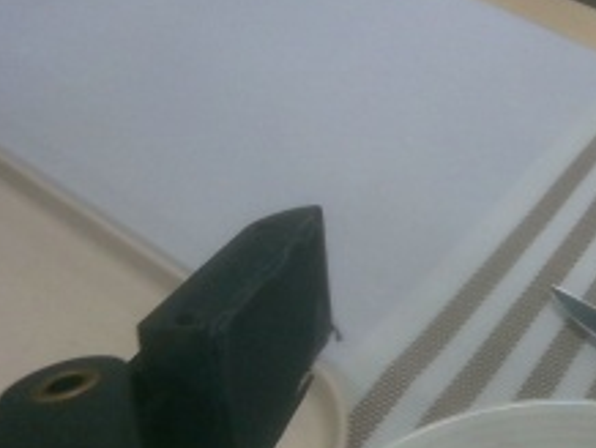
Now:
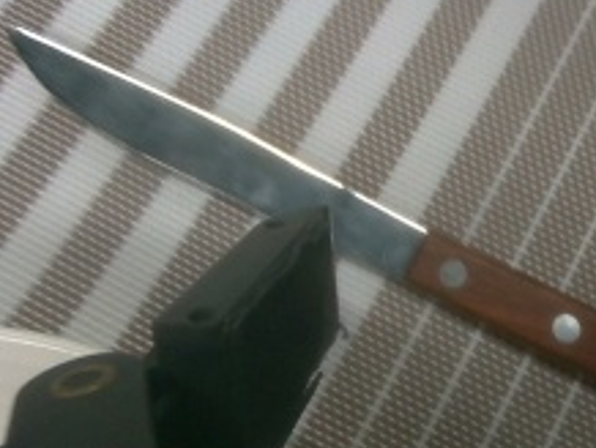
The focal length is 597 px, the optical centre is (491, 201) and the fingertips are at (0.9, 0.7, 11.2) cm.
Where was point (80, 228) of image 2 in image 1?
[591, 394]
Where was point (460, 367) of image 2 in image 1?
out of view
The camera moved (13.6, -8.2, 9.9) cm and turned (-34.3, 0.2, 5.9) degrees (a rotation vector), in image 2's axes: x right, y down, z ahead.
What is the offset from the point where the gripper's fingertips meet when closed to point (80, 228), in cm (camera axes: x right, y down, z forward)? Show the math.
Same point in image 1: (591, 394)
Lens distortion: small
Without the rotation = (591, 394) rotated by (34.3, -0.2, -5.9) degrees = (589, 15)
Parallax in x = 589 - 80 = 509 px
Pixels from centre = 589 - 491 = 98 px
Depth = (focal length · move right - pixels from centre · move ahead) / parallax = (597 · 13.6 - 98 · 9.9) / 509 = (8119.2 - 970.2) / 509 = 7149 / 509 = 14.0 cm
Right of the camera = (x - centre x) · depth / focal length = (80 - 491) · 14.0 / 597 = -9.6 cm
Down from the camera = (y - centre y) · depth / focal length = (228 - 201) · 14.0 / 597 = 0.6 cm
Offset = (right, down, depth) - fingertips = (-9.6, 0.6, 14.0) - (0.9, 0.7, 11.2) = (-10.5, -0.1, 2.8) cm
Is that point where the fingertips would close? no
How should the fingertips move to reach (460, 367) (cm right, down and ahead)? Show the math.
Same point in image 1: out of view, so can't triangulate
Depth ≈ 13.8 cm
Right of the camera = (x - centre x) · depth / focal length = (460 - 491) · 13.8 / 597 = -0.7 cm
Down from the camera = (y - centre y) · depth / focal length = (367 - 201) · 13.8 / 597 = 3.8 cm
Offset = (right, down, depth) - fingertips = (-0.7, 3.8, 13.8) - (0.9, 0.7, 11.2) = (-1.6, 3.1, 2.6) cm
Is that point where the fingertips would close? no
